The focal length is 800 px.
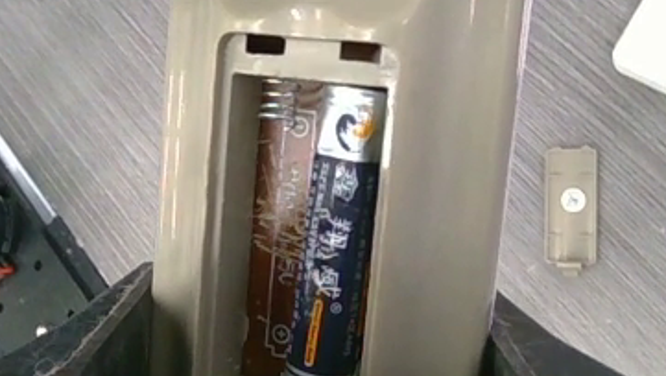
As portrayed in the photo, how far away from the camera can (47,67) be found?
1.694 feet

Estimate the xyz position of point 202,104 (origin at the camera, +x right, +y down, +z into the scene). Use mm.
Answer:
(-17, -11, 105)

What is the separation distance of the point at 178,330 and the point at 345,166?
33 millimetres

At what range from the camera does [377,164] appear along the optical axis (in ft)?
0.338

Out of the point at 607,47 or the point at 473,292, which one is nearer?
the point at 473,292

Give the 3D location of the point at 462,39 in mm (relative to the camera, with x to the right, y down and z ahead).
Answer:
(15, -17, 94)

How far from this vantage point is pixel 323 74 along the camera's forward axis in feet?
0.328

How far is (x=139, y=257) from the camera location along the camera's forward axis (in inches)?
18.81

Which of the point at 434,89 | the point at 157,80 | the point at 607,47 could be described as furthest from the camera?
the point at 157,80

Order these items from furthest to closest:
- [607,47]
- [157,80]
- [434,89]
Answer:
[157,80] > [607,47] > [434,89]

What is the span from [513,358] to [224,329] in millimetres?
39

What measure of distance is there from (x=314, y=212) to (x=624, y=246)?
0.308m

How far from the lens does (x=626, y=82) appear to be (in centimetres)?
38.4

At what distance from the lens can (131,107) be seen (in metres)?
0.489

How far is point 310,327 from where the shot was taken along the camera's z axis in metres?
0.107

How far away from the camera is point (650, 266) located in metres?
0.373

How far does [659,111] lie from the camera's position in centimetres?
37.7

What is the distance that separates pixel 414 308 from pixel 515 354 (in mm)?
15

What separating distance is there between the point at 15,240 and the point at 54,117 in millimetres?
82

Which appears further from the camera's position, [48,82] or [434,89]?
[48,82]

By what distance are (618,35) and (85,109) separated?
31.7 cm

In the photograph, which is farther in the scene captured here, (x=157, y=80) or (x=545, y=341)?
(x=157, y=80)

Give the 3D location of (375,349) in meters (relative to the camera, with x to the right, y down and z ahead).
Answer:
(0.005, 0.020, 0.100)
